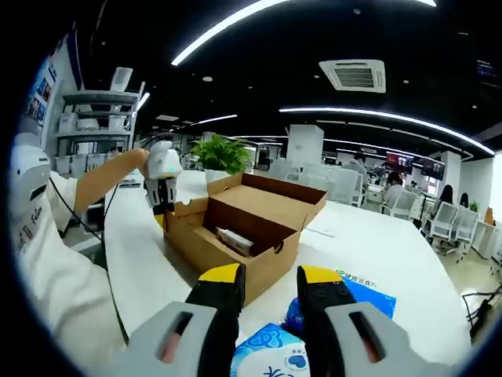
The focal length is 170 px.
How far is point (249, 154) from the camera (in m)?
0.974
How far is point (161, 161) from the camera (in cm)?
27.7
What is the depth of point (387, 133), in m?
3.948
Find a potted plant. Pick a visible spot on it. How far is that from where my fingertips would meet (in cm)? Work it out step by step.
Where the fingertips would meet: at (278, 258), depth ≈ 12.8 cm
Potted plant: at (223, 157), depth ≈ 88.8 cm
Ahead = object depth - fingertip depth = 88.8 - 12.8 = 76.0 cm
Right of the fingertips ≈ -23.5 cm
Down from the fingertips ≈ -24.2 cm
Distance = sqrt(ahead^2 + right^2 + down^2) = sqrt(76.0^2 + (-23.5)^2 + (-24.2)^2) = 83.1 cm
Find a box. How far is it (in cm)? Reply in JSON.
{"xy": [267, 211], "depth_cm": 38.4}
